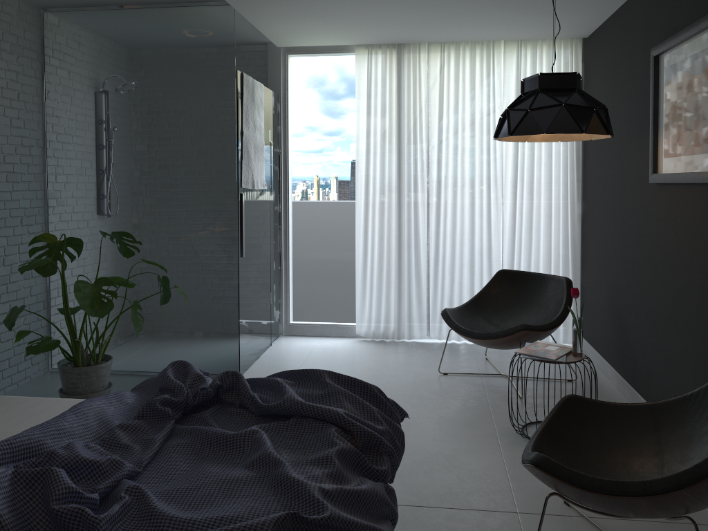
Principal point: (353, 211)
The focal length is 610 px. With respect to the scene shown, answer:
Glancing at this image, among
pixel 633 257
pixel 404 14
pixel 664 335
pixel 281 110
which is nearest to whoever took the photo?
pixel 664 335

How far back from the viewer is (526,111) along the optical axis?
2981 mm

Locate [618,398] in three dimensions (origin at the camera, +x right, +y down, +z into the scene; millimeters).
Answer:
(1639, 1163, 3785)

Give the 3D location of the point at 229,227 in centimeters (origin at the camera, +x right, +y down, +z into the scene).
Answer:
(-85, 11, 415)

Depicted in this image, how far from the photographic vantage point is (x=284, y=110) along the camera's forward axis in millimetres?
5287

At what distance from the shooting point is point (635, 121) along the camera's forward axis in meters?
3.67

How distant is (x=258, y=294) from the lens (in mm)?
4655

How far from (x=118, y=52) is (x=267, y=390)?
2939 mm

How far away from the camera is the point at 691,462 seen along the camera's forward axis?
84.2 inches

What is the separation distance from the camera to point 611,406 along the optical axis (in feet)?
8.10

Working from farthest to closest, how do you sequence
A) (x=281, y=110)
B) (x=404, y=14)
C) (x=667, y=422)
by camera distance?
1. (x=281, y=110)
2. (x=404, y=14)
3. (x=667, y=422)

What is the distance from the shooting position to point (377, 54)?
5121mm

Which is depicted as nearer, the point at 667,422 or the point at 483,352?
the point at 667,422

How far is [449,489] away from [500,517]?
28cm

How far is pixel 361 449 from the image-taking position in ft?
6.18

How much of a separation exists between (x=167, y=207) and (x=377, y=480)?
2.87 m

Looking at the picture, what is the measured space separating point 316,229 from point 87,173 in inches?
75.9

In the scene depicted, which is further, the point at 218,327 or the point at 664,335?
the point at 218,327

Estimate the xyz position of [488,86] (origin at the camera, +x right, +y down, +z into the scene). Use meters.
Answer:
(1.09, -1.01, 4.96)

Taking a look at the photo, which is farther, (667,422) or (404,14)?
(404,14)

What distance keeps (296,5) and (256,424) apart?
2792mm

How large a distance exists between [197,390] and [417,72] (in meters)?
3.59

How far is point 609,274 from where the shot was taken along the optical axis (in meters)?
4.18
